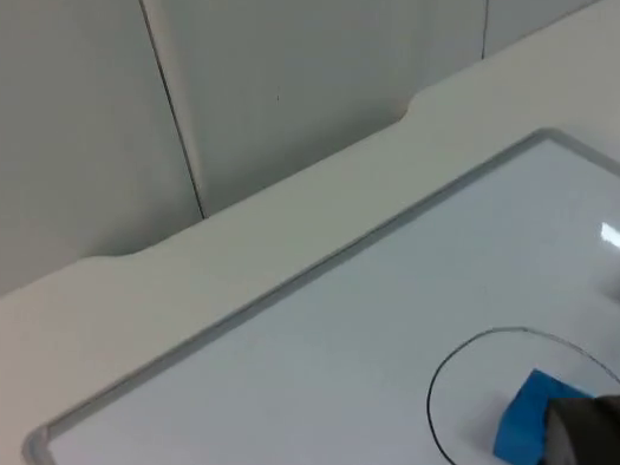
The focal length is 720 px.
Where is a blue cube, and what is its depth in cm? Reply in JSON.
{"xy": [520, 440], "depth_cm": 47.6}
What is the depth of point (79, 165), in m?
0.635
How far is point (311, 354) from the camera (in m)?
0.585
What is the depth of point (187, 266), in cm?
67.2
